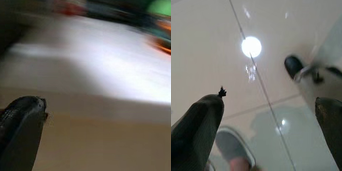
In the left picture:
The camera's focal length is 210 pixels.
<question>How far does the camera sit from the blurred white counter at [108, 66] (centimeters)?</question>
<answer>36.7 cm, roughly.</answer>
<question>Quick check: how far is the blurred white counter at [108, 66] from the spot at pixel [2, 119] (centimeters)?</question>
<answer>That's roughly 30.4 cm.</answer>
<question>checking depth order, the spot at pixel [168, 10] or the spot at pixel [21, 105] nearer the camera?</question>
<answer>Should be the spot at pixel [21, 105].</answer>
